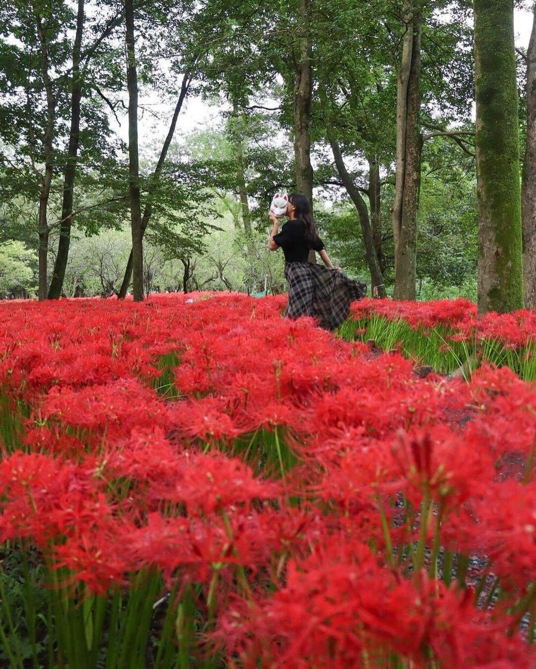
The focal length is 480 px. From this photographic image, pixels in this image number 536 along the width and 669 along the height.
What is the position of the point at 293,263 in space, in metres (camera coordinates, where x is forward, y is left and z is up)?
(5.14, -0.27, 0.76)

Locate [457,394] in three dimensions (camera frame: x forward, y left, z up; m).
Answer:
(1.01, -0.40, -0.13)

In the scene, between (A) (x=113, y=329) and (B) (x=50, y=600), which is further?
(A) (x=113, y=329)

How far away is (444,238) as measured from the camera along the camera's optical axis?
17.7 metres

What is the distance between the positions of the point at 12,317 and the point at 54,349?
2.94m

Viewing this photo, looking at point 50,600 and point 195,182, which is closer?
point 50,600

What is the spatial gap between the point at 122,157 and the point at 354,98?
21.5 feet

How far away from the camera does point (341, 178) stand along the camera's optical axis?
49.1 feet

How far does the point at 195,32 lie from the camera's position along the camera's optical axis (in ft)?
31.8

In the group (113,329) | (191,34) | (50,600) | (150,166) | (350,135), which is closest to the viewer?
(50,600)

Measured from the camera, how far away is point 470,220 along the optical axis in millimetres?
15602

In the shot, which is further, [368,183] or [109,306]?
[368,183]

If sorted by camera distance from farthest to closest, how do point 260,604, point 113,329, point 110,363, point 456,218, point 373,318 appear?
point 456,218, point 373,318, point 113,329, point 110,363, point 260,604

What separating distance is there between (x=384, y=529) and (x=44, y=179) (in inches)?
474

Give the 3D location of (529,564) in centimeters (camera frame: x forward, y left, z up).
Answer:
(57, -31, -27)

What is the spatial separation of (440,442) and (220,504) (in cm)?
35

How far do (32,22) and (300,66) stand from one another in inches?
249

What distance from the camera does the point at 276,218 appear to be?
501cm

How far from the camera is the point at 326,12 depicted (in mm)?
8297

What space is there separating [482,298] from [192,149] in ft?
102

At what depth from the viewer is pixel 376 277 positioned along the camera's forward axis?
1513 cm

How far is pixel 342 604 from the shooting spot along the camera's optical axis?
0.53 meters

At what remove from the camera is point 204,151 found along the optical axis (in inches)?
1171
